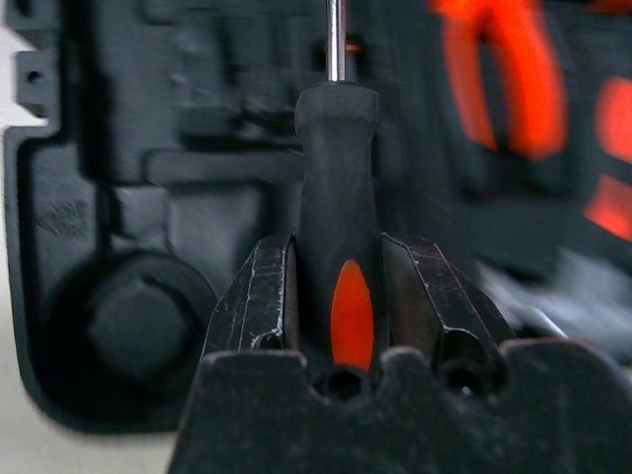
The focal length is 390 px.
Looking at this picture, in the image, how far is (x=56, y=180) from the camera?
12.3cm

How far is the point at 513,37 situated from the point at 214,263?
140 mm

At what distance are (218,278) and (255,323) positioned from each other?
0.200 ft

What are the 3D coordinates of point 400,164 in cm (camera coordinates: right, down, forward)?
(3.1, -2.6, 14.4)

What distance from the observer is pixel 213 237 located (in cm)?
12.6

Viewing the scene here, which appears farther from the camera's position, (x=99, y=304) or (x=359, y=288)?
(x=99, y=304)

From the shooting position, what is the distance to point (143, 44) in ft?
0.453

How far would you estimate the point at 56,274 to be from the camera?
0.118 metres

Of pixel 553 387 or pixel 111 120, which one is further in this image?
pixel 111 120

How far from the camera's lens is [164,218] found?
0.419 feet

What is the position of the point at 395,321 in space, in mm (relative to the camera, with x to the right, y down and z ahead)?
(18, 20, 90)

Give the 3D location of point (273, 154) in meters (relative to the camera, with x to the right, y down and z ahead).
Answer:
(-0.014, -0.027, 0.135)

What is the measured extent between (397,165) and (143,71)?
95 mm

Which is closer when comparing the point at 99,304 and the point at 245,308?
the point at 245,308

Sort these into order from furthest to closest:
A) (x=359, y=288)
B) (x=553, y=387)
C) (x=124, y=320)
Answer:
(x=124, y=320), (x=359, y=288), (x=553, y=387)

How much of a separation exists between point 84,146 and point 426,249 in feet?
0.369

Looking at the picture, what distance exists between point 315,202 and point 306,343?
0.035m

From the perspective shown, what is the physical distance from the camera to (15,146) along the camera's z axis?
0.119 metres

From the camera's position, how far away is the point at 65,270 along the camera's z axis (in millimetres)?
119

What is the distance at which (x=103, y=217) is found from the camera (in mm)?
124

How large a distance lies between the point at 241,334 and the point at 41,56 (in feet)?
0.412

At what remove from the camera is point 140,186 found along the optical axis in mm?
130

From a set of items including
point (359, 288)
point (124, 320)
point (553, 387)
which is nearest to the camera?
point (553, 387)
